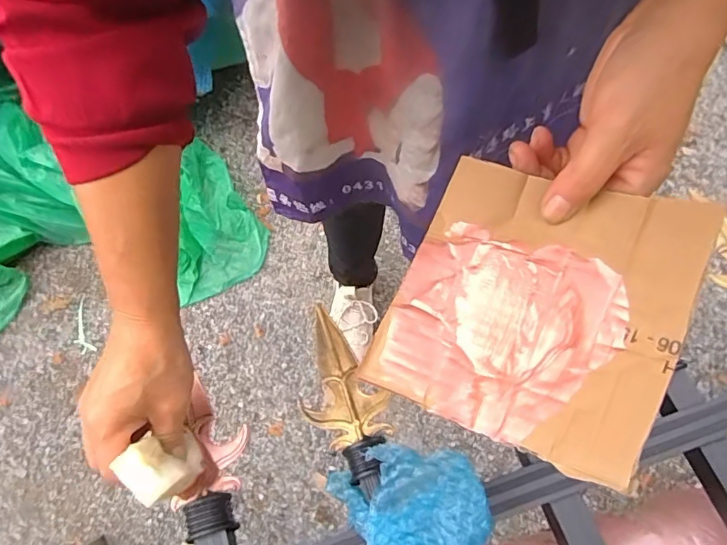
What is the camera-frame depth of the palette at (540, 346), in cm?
27.8
